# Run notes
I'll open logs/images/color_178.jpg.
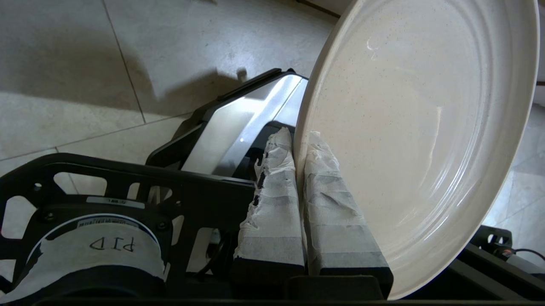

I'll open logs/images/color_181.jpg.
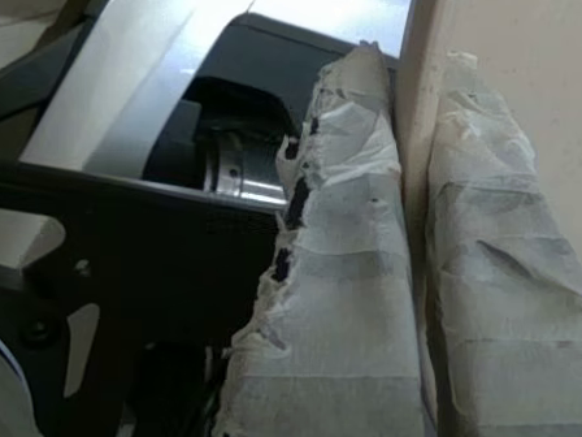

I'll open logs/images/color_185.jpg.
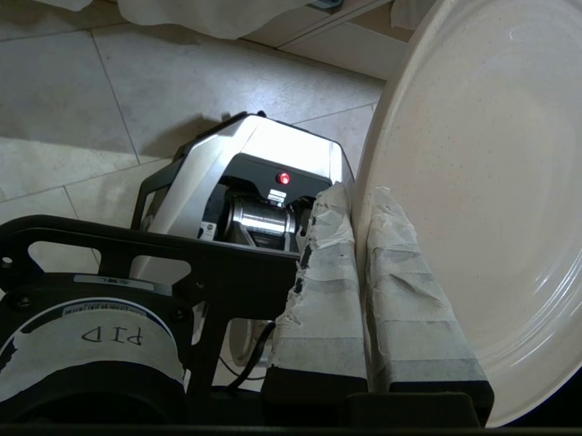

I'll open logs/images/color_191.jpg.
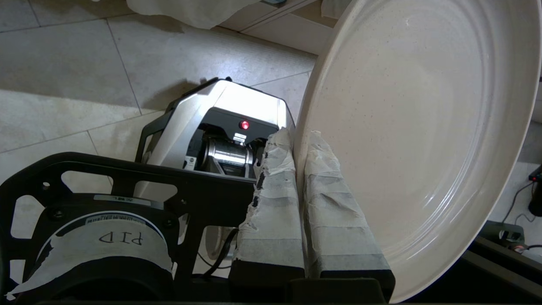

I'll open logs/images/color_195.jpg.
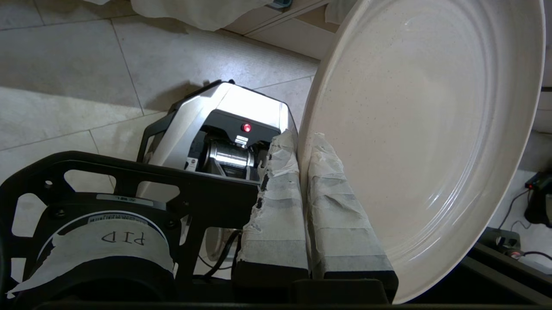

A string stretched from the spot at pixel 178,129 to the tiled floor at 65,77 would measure 416 millimetres.
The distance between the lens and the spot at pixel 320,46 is 957 millimetres.
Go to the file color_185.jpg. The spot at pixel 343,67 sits 1095 millimetres from the camera.
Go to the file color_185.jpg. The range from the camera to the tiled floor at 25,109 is 941 millimetres.
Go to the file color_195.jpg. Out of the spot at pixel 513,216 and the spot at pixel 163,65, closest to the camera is the spot at pixel 163,65.
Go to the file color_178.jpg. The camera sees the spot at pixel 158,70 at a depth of 608 millimetres.
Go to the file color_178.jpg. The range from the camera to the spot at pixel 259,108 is 476 millimetres.
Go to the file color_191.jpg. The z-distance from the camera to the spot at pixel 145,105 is 1012 millimetres.
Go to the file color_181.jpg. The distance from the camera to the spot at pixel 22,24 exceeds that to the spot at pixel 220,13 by 180 millimetres.
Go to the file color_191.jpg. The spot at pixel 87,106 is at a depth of 942 millimetres.
